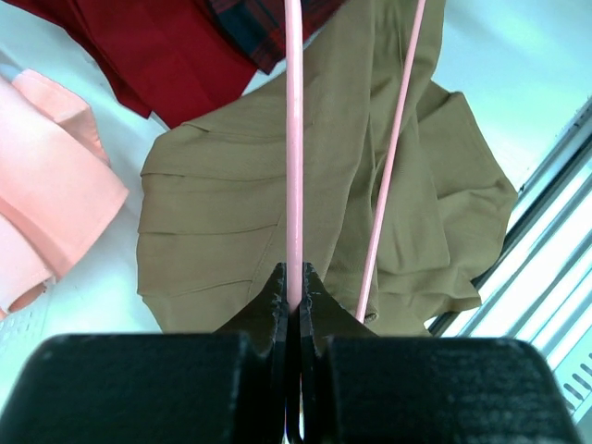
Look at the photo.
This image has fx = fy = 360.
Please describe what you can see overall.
I'm looking down at a white surface with a crumpled olive-brown cloth in the middle, dark red and plaid fabric at the top, and a light pink cloth on the left. Two thin pink cord-like strips stretch across the view, and my black gripper is at the bottom. Some pale, metallic-looking rails are visible on the right.
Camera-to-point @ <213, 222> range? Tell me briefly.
Somewhere near 30.3 cm.
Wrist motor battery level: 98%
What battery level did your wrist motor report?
It reported a battery level of 98%.
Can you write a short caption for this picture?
Several pieces of fabric in different colours lie on a white surface beneath a black gripper.
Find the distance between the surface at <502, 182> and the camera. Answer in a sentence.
It's about 32.3 cm away.
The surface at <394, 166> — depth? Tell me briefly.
29.7 cm from the camera.
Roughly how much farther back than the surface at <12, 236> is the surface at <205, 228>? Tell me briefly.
By about 8.8 cm.
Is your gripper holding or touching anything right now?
A thin pink cord or strip runs up from between the gripper's fingers, so it seems to be holding that.
